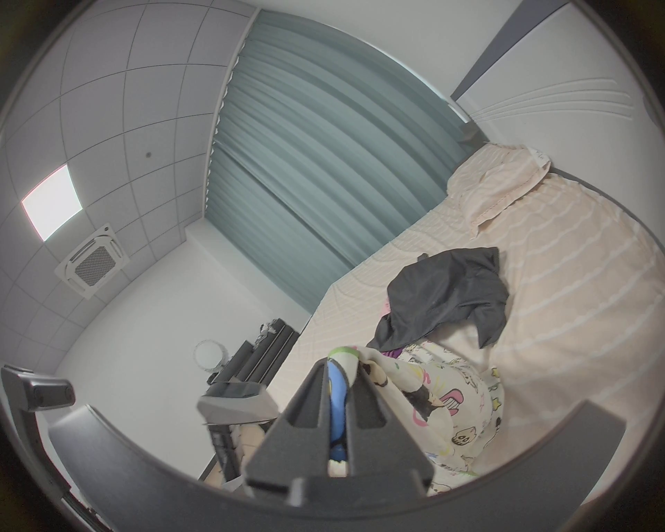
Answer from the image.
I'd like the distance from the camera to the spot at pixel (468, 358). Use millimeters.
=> 315
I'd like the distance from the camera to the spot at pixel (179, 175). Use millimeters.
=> 1807
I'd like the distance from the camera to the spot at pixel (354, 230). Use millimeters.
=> 1849
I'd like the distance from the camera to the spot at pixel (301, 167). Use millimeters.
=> 1651
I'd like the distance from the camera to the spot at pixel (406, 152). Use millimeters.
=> 1210
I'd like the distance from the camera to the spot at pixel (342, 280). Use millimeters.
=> 1847
